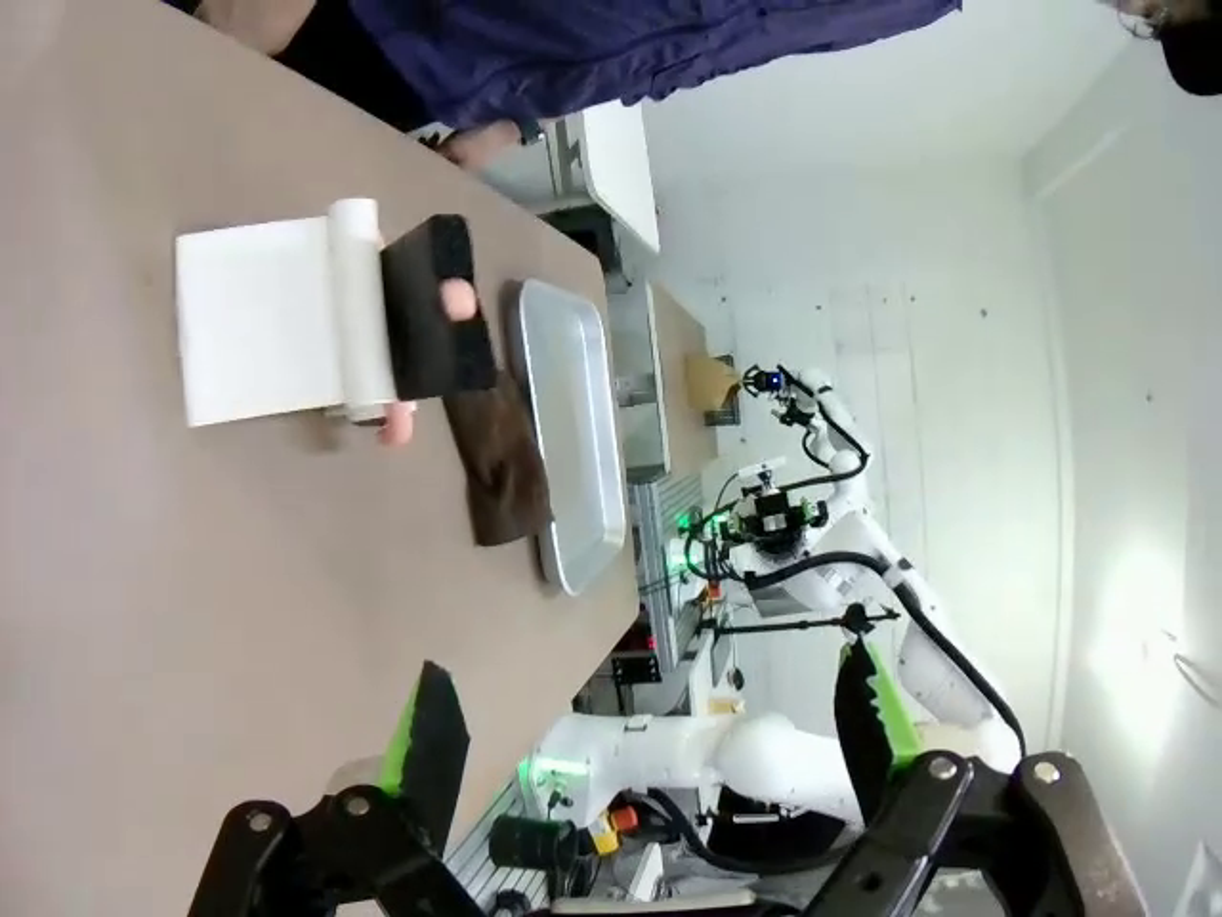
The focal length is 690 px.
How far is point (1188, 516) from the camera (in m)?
2.405
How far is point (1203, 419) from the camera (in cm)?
224.3
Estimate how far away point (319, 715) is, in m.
0.383
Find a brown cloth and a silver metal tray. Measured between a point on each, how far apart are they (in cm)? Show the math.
Brown cloth: at (489, 421), depth: about 61.4 cm
Silver metal tray: at (558, 339), depth: about 87.5 cm
Difference across the image: about 14.0 cm
Depth difference = 87.5 - 61.4 = 26.1 cm
Straight-line distance = sqrt(difference across the image^2 + depth difference^2) = sqrt(14.0^2 + 26.1^2) = 29.6 cm
